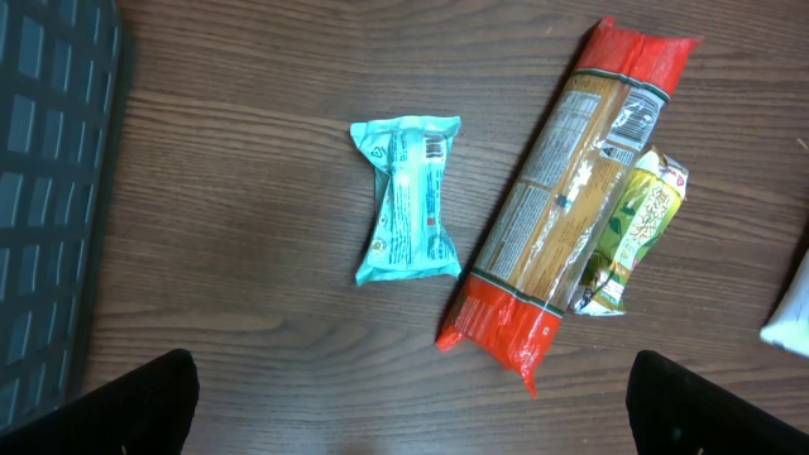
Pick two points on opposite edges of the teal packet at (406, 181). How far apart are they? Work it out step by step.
Real size ≈ 12.4 cm
Endpoints: (404, 116), (411, 278)
Size in pixels = √((411 − 404)² + (278 − 116)²) = 162 px
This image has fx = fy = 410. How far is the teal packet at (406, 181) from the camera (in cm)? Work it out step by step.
Distance = focal length × real size ÷ size in pixels = 410 × 12.4 ÷ 162 = 31.4 cm
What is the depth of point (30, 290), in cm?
23.0
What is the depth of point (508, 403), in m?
0.349
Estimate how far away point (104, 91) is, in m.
0.276
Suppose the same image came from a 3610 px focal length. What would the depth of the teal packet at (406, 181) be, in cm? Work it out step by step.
Distance = focal length × real size ÷ size in pixels = 3610 × 12.4 ÷ 162 = 276.3 cm
